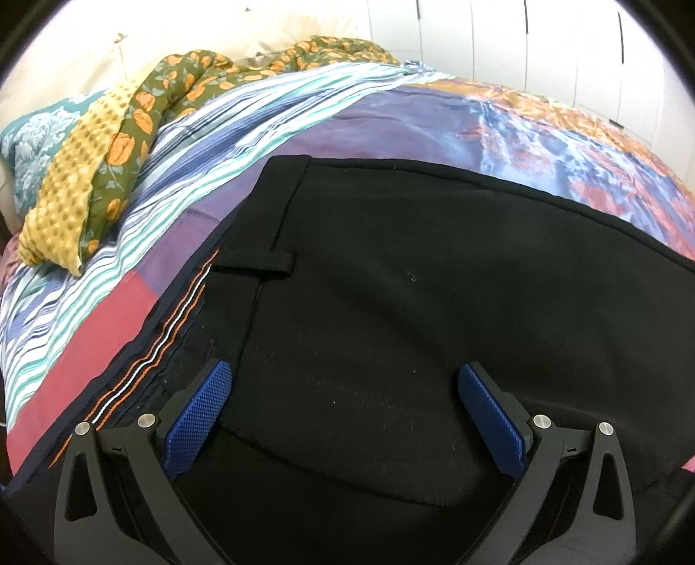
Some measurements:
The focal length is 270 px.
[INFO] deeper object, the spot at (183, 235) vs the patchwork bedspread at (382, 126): The patchwork bedspread at (382, 126).
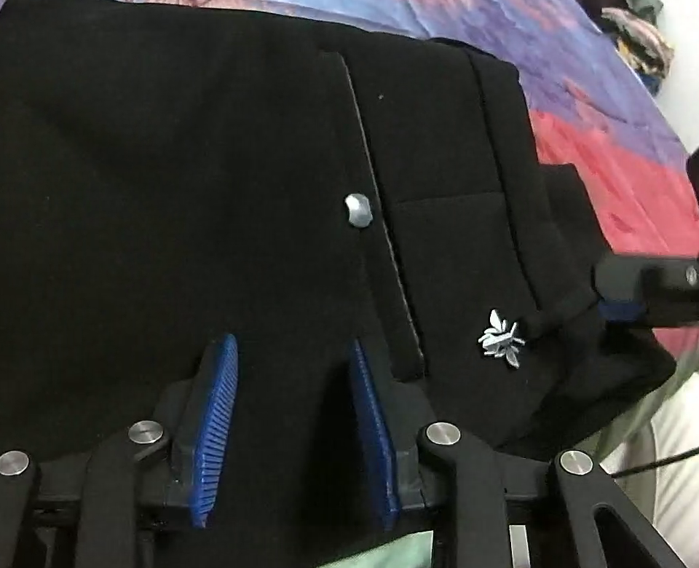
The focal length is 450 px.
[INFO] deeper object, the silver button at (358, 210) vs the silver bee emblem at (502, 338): The silver bee emblem.
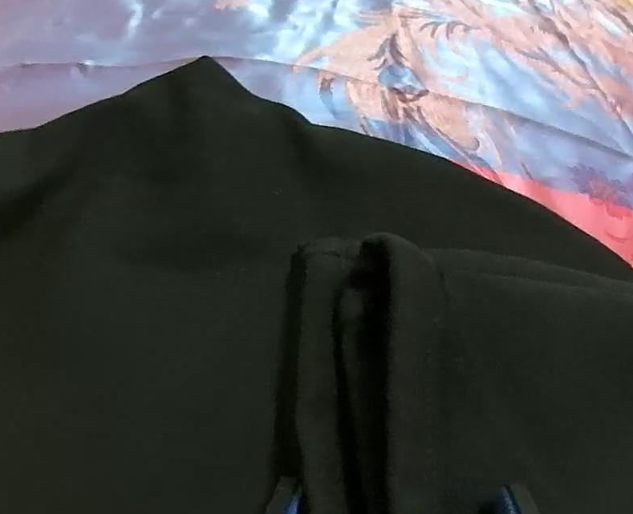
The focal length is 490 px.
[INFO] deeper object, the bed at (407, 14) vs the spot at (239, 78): The bed at (407, 14).
